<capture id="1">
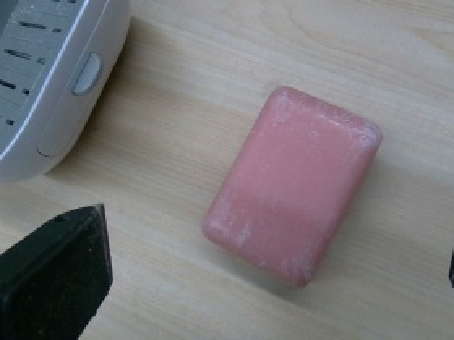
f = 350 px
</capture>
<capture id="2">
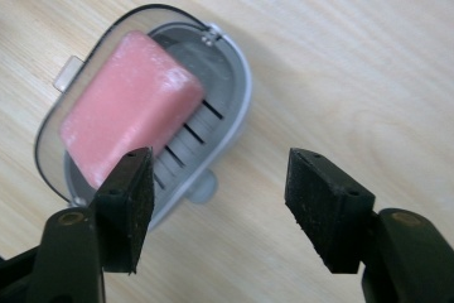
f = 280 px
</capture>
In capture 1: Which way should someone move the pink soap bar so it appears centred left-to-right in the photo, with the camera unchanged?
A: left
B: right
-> A
